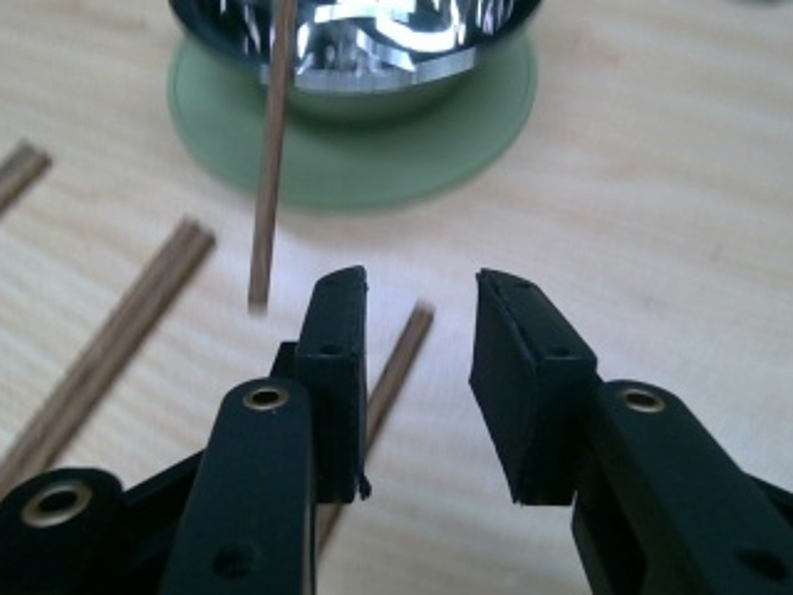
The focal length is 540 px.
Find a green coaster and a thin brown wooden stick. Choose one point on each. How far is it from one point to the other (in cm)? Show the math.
Green coaster: pixel (358, 164), depth ≈ 20.8 cm
Thin brown wooden stick: pixel (60, 417), depth ≈ 16.5 cm
Gap in the image plane ≈ 12.6 cm
Depth gap = 20.8 - 16.5 = 4.3 cm
Total distance = √(gap in the image plane² + depth gap²) = √(12.6² + 4.3²) = 13.3 cm
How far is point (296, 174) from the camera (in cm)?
20.7
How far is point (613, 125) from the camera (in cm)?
21.9
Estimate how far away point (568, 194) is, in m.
0.203
